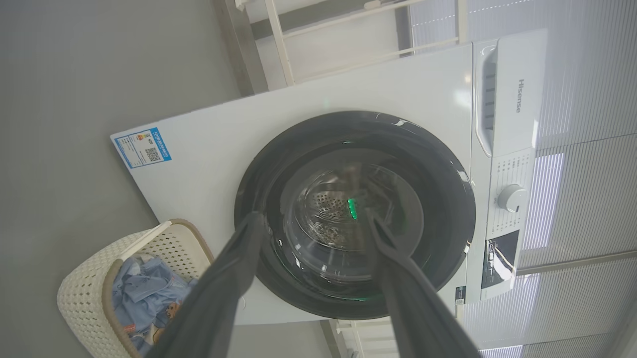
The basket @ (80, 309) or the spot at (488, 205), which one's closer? The basket @ (80, 309)
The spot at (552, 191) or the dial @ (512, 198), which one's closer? The dial @ (512, 198)
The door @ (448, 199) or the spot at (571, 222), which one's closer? The door @ (448, 199)
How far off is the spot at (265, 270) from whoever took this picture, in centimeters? 53.1cm
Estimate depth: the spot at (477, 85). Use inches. 14.9in
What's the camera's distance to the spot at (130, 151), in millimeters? 485mm
